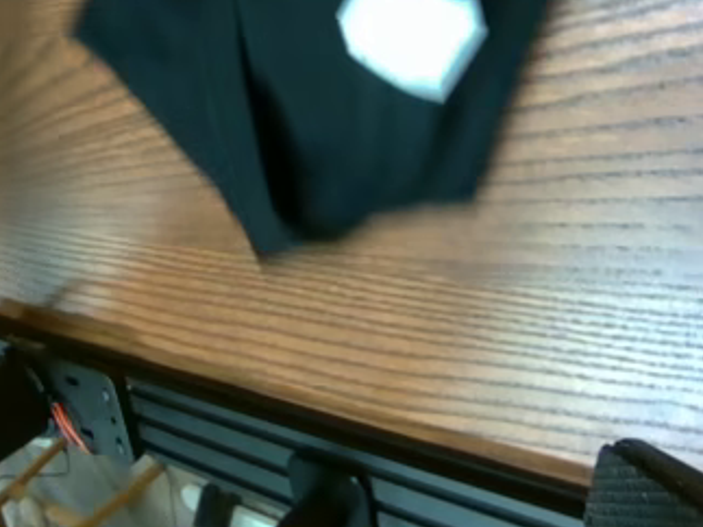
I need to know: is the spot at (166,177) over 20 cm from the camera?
yep

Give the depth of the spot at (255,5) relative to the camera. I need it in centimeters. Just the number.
28.5

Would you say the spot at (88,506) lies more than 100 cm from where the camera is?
yep

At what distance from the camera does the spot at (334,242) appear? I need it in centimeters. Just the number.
32.4

